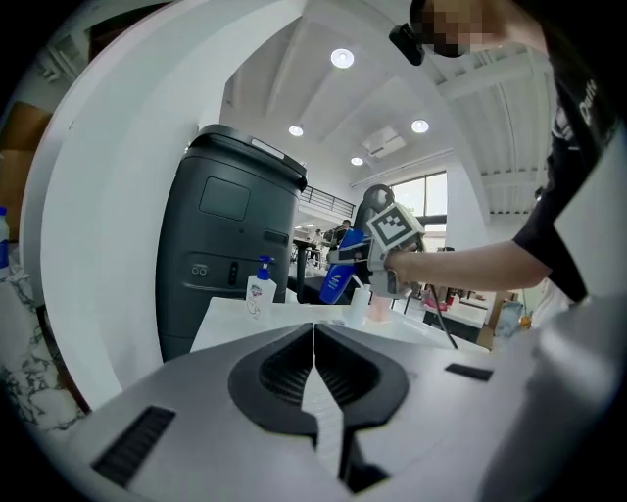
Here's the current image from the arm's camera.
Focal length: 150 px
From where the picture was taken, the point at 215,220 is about 0.43 m away.
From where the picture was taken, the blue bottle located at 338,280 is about 0.33 m away.
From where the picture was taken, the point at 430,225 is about 4.36 m away.
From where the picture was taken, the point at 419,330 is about 0.43 m away.
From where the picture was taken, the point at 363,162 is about 5.79 m away.
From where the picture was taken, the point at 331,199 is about 6.75 m away.
